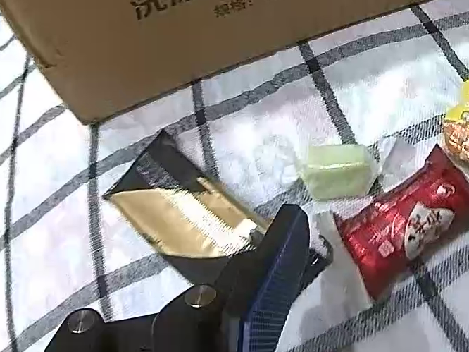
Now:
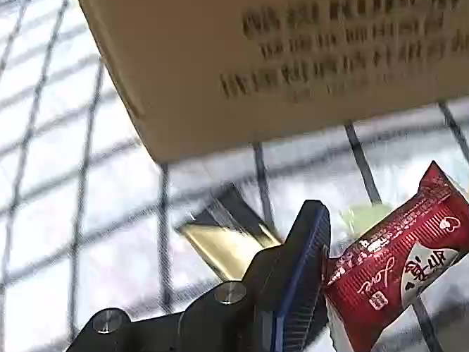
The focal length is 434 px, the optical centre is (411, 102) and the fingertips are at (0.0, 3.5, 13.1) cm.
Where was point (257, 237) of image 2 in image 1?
[196, 194]
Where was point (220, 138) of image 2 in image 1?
[151, 81]
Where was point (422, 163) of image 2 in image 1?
[397, 78]
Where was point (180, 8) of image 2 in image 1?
out of view
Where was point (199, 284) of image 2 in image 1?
[137, 263]
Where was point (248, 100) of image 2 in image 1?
[167, 20]
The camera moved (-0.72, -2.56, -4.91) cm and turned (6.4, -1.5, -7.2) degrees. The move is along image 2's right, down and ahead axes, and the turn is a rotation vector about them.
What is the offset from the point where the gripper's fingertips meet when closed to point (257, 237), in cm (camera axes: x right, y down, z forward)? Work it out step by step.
Same point in image 1: (196, 194)
Lens distortion: too large to triangulate
Depth by eye ≈ 19.0 cm
Right of the camera ≈ -7.3 cm
Down from the camera ≈ 6.4 cm
Offset = (right, down, depth) - fingertips = (-7.3, 6.4, 19.0) - (0.0, 3.5, 13.1) = (-7.3, 2.9, 5.9) cm
Is that point where the fingertips would close? no
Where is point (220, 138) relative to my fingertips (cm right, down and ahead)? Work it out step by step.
Same point in image 1: (151, 81)
Lens distortion: too large to triangulate
Depth by eye ≈ 21.8 cm
Right of the camera ≈ -10.3 cm
Down from the camera ≈ 1.9 cm
Offset = (right, down, depth) - fingertips = (-10.3, 1.9, 21.8) - (0.0, 3.5, 13.1) = (-10.3, -1.6, 8.7) cm
Is that point where the fingertips would close? no
